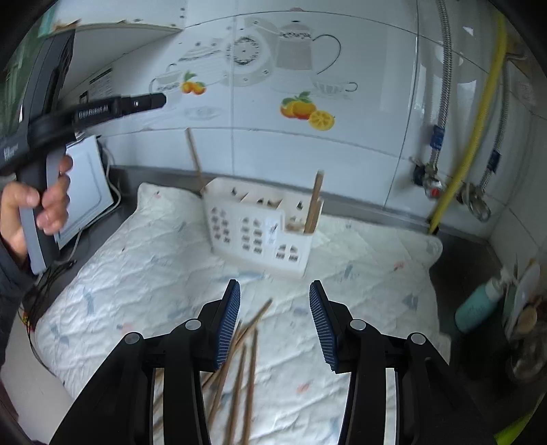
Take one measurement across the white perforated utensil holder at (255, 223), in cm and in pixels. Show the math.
True size ≈ 15.1 cm
Edge pixels: (247, 266), (264, 185)
Size in pixels = √((264 − 247)² + (266 − 185)²) = 83 px
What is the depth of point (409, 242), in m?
0.370
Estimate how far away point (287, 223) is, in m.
0.376
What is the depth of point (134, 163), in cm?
52.0
